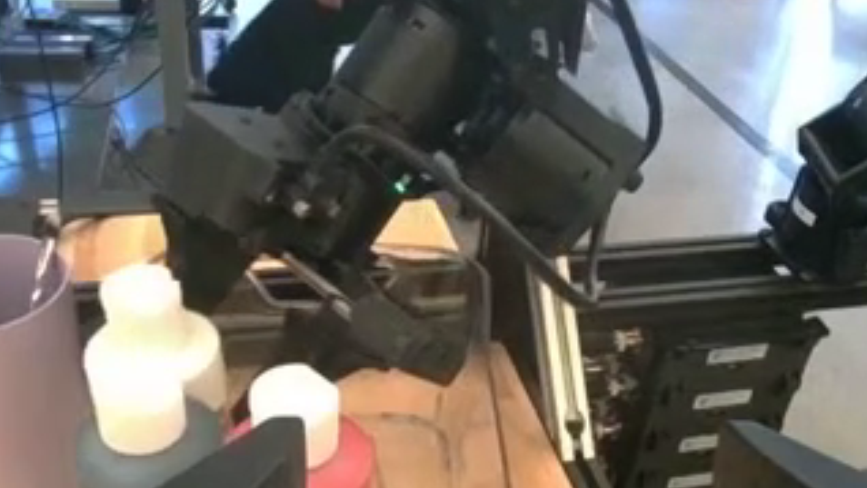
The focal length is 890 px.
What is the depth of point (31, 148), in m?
2.438
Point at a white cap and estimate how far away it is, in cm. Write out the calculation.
Position in the image: (295, 391)
Endpoints: (260, 377), (337, 438)
Span in the image = √((337 − 260)² + (438 − 377)²) = 98 px
Physical span ≈ 3.1 cm
Depth = focal length × physical span ÷ span in the image = 890 × 3.1 ÷ 98 = 28.2 cm
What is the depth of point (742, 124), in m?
3.085
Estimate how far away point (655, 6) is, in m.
4.215
